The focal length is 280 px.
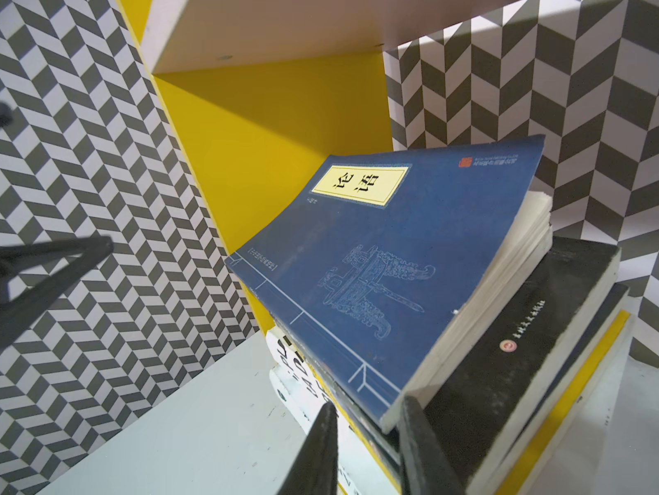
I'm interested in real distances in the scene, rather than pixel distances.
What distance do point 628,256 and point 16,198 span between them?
696 millimetres

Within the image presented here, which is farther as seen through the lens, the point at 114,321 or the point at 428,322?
the point at 114,321

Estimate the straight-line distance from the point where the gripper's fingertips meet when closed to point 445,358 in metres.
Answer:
0.043

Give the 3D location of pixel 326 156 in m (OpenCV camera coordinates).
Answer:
(-0.002, -0.078, 0.257)

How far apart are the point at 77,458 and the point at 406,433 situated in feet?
2.159

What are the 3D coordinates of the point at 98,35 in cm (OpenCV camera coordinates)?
(-31.8, -27.1, 39.3)

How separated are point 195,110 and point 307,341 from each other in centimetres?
15.1

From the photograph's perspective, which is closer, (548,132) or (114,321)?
(548,132)

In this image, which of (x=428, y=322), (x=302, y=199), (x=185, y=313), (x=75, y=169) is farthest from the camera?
(x=185, y=313)

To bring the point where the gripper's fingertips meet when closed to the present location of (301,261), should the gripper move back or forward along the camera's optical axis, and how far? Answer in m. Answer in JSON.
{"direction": "forward", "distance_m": 0.072}

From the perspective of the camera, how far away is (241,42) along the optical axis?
5.56 inches

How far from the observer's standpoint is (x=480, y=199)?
0.412 feet

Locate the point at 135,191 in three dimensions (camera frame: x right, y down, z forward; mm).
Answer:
(-308, -83, 450)

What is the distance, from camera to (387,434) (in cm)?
7.3

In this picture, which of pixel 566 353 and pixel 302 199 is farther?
pixel 302 199

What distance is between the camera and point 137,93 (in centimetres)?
42.9

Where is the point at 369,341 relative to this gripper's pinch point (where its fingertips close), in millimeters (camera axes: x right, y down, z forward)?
(12, -19, 10)

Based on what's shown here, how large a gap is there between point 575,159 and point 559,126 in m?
0.031

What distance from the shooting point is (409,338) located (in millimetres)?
98

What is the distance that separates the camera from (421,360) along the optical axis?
9.1cm

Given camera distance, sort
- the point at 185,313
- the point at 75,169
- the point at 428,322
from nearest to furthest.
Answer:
the point at 428,322 → the point at 75,169 → the point at 185,313

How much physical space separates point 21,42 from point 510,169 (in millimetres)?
554

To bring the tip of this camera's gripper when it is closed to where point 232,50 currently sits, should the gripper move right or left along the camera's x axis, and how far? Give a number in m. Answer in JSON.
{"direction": "left", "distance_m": 0.055}

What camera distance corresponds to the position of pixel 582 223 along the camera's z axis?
0.262 metres

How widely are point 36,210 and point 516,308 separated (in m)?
0.550

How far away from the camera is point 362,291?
12.4cm

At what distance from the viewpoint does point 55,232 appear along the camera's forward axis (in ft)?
1.305
